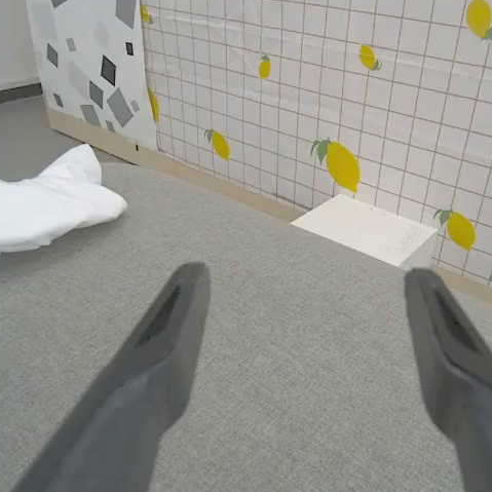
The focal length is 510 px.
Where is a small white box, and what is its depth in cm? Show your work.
Pixel: (394, 238)
Edge pixels: (311, 209), (433, 253)
Span in the image = √((433 − 311)² + (253 − 209)²) = 130 px
True span ≈ 24.5 cm
Depth = focal length × true span / span in the image = 510 × 24.5 / 130 = 96.1 cm
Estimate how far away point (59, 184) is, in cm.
43.7
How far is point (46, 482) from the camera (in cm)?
6.1
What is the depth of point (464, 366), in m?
0.08
